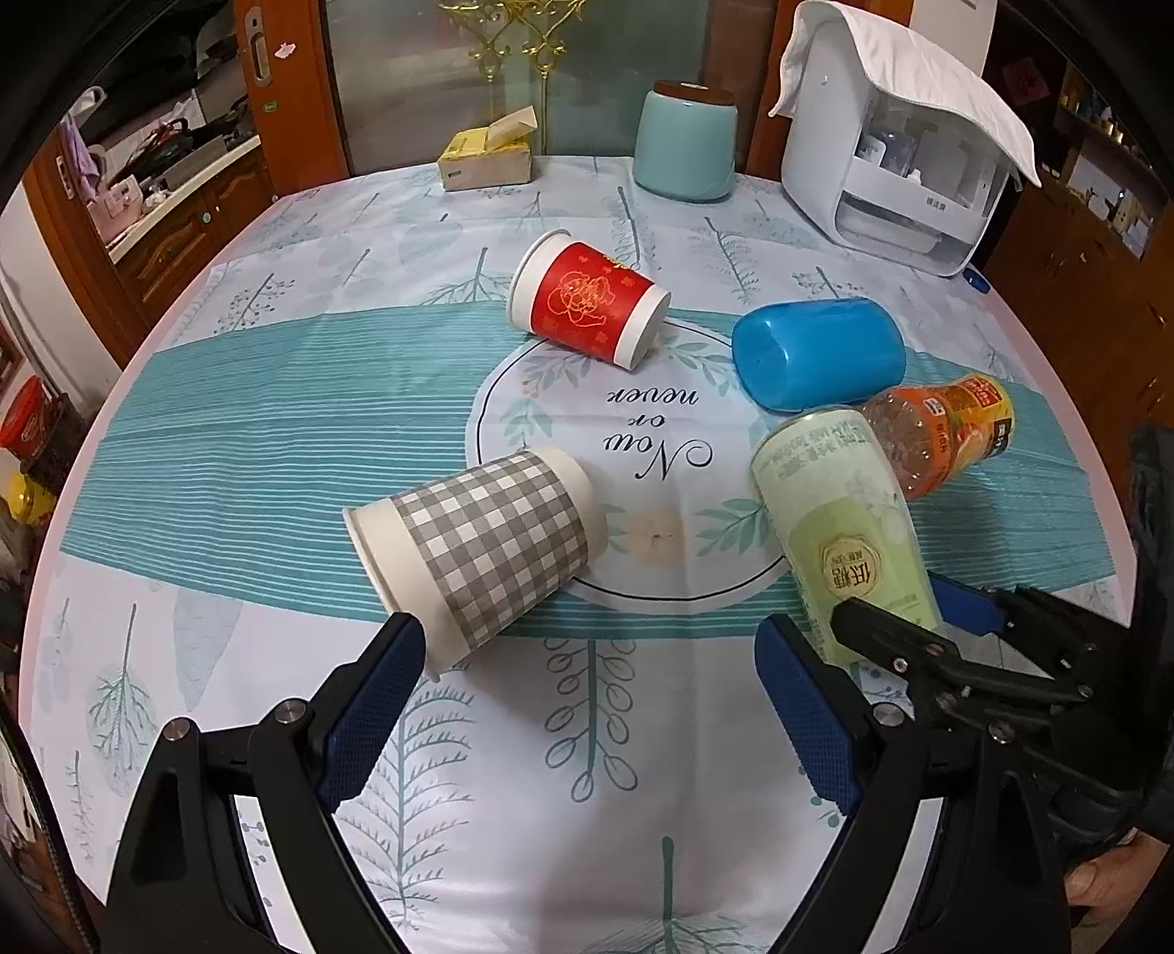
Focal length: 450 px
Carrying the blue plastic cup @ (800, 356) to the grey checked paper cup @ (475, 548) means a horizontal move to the left in the frame.
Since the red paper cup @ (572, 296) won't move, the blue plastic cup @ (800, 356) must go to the left in the image to meet it.
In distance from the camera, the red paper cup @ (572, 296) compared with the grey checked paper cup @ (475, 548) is farther.
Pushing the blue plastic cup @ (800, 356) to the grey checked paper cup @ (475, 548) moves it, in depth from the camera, closer
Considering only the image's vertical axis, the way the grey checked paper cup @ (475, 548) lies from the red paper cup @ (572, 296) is down.
